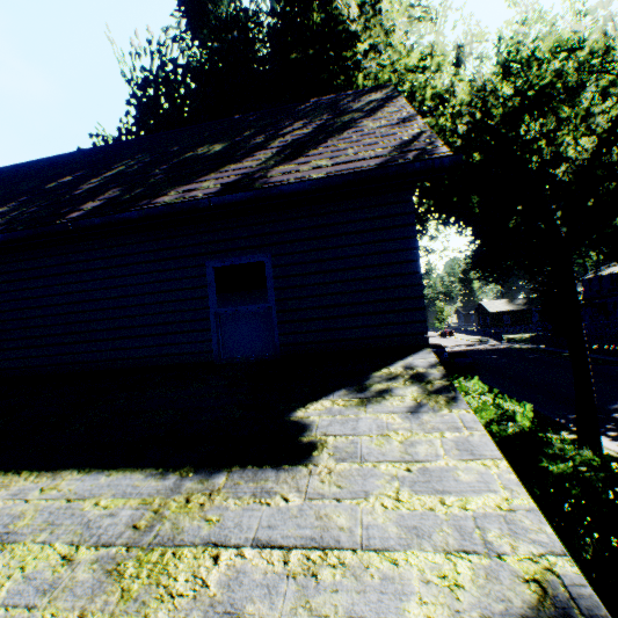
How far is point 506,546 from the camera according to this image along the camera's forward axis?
177cm

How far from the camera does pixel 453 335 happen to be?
76584mm

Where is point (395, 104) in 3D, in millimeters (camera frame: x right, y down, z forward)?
(1846, -4373, 8053)

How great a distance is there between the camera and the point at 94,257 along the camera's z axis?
596 centimetres

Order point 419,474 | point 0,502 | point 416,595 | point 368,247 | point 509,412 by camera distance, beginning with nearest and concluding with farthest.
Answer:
point 416,595 < point 419,474 < point 0,502 < point 368,247 < point 509,412

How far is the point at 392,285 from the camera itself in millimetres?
5201

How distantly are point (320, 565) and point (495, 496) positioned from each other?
1053 millimetres

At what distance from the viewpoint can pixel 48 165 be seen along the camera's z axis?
10.9 meters

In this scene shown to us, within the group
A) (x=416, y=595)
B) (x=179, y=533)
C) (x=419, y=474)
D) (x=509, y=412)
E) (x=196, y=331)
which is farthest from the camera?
(x=509, y=412)

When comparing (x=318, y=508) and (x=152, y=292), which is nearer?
(x=318, y=508)

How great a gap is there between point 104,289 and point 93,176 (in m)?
3.81

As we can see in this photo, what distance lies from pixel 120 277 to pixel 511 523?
5.91 meters

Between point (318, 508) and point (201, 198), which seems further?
point (201, 198)

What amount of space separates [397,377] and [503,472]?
1.84 meters

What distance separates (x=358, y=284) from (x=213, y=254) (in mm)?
2244

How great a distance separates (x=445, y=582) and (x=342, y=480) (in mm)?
867

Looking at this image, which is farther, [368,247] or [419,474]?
[368,247]

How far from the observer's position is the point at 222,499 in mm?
2338

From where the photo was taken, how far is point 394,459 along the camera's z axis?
101 inches

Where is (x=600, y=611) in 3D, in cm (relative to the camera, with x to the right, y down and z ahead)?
(109, 114, 144)

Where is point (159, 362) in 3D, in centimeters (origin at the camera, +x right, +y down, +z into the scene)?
(-235, 83, 572)

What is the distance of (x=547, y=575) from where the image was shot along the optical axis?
1.60 m

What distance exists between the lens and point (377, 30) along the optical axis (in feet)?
33.9
